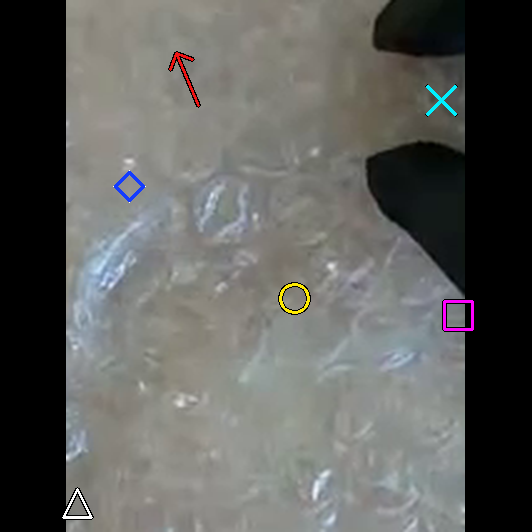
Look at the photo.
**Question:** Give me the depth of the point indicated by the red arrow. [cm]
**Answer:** 11.5 cm

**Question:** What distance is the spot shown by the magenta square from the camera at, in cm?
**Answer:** 11.2 cm

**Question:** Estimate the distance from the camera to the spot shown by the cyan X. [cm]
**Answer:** 11.2 cm

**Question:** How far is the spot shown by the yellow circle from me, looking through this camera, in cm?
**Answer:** 11.4 cm

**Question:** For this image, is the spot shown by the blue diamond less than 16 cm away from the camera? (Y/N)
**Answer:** Y

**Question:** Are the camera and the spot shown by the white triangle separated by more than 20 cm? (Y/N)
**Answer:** N

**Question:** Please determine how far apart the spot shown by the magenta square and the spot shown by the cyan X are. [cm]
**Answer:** 3.0 cm

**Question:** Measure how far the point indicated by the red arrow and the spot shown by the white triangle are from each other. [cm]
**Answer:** 6.5 cm

